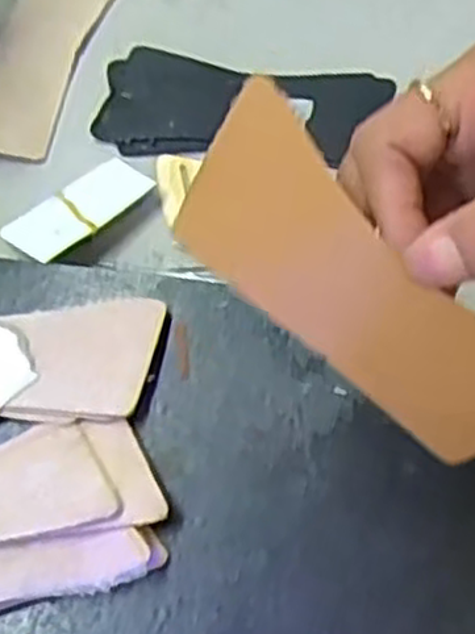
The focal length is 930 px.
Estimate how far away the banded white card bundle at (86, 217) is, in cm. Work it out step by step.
Endpoints: (17, 250), (140, 171)
Physical size ~ 6.8 cm
Size in the image = sqrt((140 - 17)**2 + (250 - 171)**2) = 146 px
Distance = focal length * physical size / size in the image = 930 * 6.8 / 146 = 43.3 cm
